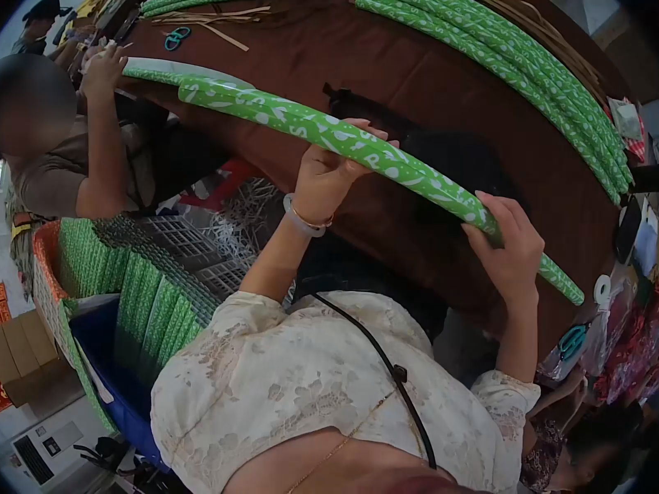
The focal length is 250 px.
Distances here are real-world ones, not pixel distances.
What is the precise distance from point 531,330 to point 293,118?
0.345m

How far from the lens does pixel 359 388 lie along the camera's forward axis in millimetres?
198

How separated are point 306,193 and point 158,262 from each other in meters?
0.867

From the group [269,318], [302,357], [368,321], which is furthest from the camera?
[368,321]

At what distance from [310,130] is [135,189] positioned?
28.43 inches

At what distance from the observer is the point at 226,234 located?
1.288 m

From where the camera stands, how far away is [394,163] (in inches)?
8.01

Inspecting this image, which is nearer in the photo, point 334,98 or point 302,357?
point 302,357

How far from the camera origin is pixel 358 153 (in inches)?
7.91

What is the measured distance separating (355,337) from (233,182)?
1197mm

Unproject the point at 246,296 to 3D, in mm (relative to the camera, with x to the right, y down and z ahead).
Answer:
(-118, 71, 341)

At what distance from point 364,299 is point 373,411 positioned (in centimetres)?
18.9

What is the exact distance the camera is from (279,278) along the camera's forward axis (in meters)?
0.343

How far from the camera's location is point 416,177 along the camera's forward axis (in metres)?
0.209

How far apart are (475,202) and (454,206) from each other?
0.027 meters

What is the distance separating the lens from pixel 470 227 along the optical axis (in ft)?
0.792

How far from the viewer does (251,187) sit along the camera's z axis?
1.263 meters

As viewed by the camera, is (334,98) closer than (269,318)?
No

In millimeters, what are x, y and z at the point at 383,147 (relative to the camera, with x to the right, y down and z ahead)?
(47, -85, 201)

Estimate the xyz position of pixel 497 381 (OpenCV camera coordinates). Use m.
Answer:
(0.270, 0.211, 0.293)

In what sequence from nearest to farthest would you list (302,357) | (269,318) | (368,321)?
(302,357), (269,318), (368,321)

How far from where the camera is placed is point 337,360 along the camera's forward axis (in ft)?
0.692

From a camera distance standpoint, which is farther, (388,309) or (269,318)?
(388,309)
